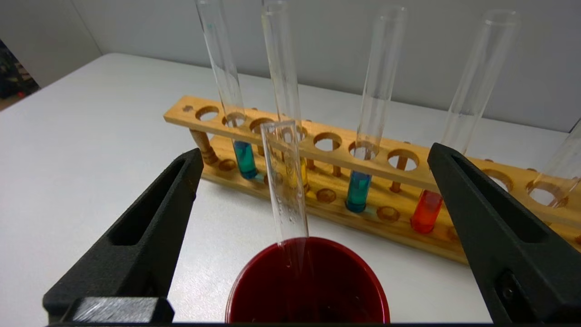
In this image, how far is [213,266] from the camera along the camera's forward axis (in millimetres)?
263

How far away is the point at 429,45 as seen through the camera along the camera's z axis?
0.348 metres

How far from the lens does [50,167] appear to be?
0.370 metres

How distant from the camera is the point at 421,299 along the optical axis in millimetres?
230

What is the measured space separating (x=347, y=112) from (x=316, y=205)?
17.2 cm

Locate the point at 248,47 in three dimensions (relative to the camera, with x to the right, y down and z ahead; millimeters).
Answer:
(-69, -188, 466)

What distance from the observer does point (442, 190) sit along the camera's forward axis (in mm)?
115

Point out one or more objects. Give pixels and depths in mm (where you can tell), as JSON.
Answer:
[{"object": "dark-red cup", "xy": [363, 265], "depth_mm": 160}, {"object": "wooden rack", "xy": [182, 116], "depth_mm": 276}, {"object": "empty clear tube", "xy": [286, 181]}]

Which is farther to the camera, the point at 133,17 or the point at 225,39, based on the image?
the point at 133,17

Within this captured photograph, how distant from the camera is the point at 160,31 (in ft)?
1.705

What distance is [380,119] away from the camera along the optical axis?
19.7 centimetres

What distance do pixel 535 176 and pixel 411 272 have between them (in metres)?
0.115

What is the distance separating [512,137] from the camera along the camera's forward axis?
346 millimetres

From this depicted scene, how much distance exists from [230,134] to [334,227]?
0.426 feet

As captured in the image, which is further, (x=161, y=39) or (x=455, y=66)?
(x=161, y=39)

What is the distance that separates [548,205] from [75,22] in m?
0.799

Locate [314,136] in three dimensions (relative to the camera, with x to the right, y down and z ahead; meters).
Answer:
(0.018, -0.024, 0.240)
